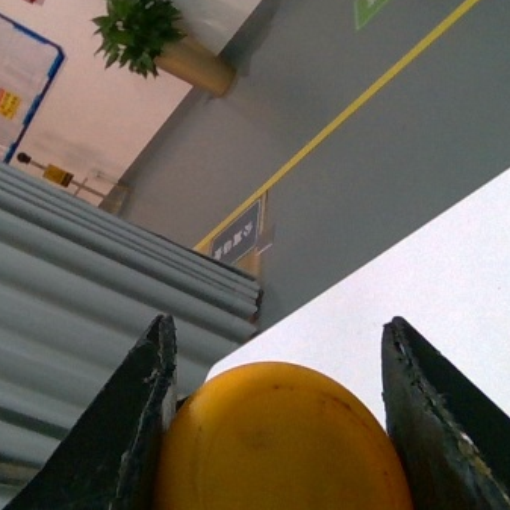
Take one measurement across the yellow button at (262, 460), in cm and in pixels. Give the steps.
Physical size ≈ 3.3 cm
Edges: (161, 460), (398, 460)
Size in the image = 398 - 161 = 237 px
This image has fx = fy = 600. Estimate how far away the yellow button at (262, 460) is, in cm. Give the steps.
Depth = focal length · physical size / size in the image = 600 · 3.3 / 237 = 8.4 cm
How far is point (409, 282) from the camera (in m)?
0.568
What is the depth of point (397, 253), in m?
0.601
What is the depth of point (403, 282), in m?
0.574
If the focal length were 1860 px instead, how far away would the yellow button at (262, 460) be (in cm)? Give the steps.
Depth = focal length · physical size / size in the image = 1860 · 3.3 / 237 = 25.9 cm
